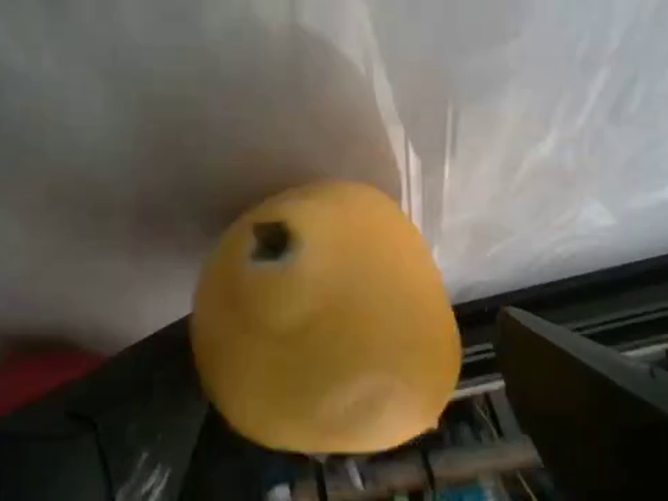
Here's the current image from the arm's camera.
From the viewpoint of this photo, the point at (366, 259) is eight centimetres away.
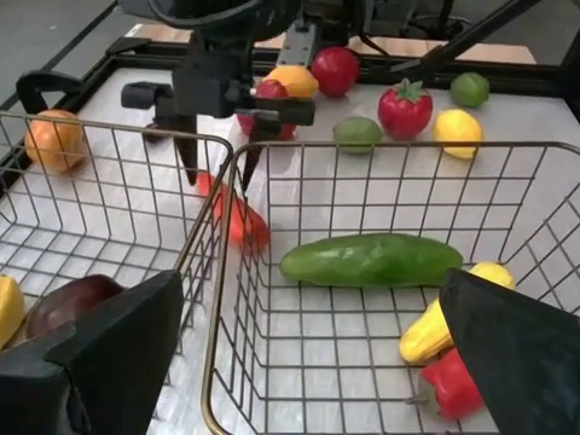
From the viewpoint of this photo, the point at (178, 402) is thirty centimetres away.
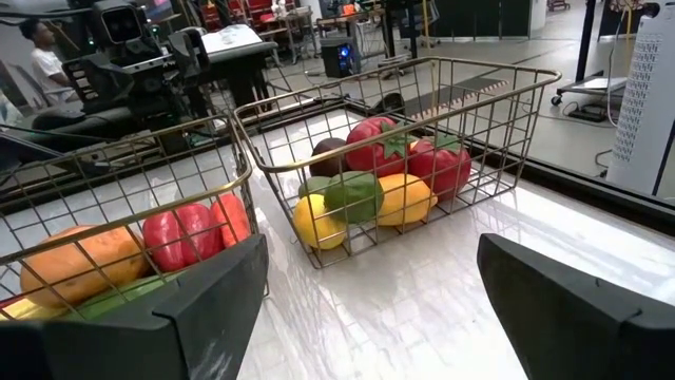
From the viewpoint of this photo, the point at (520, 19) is four hundred seventy-three centimetres away.
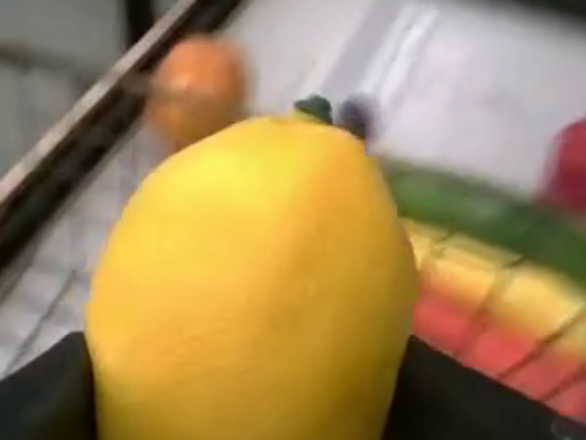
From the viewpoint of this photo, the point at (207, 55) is thirty-eight centimetres away.
